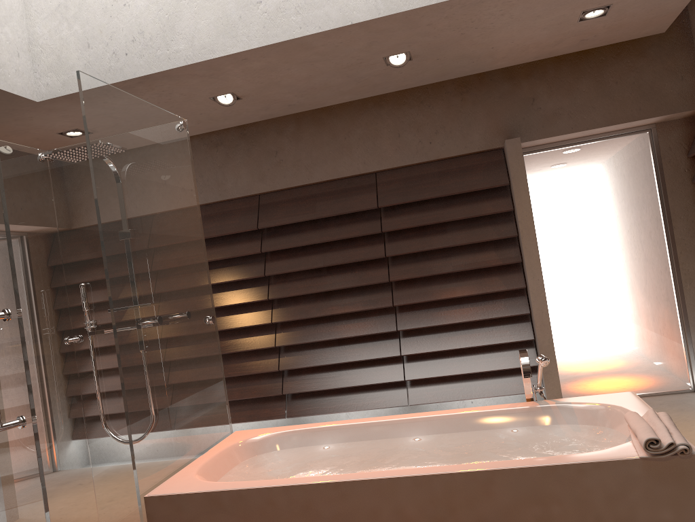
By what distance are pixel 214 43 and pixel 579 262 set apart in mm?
3079

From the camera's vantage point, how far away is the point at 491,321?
4484mm

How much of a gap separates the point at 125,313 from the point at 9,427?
59 centimetres

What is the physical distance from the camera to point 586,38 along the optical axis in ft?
12.7

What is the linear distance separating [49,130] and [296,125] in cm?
177

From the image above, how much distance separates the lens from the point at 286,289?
477 cm

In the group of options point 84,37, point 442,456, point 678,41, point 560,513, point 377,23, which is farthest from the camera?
point 678,41

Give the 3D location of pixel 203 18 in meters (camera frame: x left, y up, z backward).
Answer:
(0.78, 1.31, -3.26)

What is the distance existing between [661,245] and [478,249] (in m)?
1.36

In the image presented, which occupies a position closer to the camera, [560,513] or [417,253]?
[560,513]

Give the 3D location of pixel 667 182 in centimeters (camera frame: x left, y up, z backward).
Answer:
(-236, 58, -444)

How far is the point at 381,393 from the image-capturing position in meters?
4.64

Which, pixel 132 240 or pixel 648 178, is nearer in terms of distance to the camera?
pixel 132 240

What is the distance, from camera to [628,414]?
227cm

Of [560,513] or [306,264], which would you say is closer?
[560,513]

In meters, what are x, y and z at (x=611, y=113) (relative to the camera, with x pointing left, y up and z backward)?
(-1.88, 1.05, -4.28)

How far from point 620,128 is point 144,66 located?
131 inches

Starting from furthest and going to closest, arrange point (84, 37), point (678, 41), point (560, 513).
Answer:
point (678, 41) > point (84, 37) > point (560, 513)

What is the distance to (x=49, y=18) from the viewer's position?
347 cm

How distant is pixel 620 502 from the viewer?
6.48ft

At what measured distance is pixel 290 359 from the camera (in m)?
4.78

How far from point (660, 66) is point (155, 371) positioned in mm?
3881

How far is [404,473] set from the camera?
2.15 meters
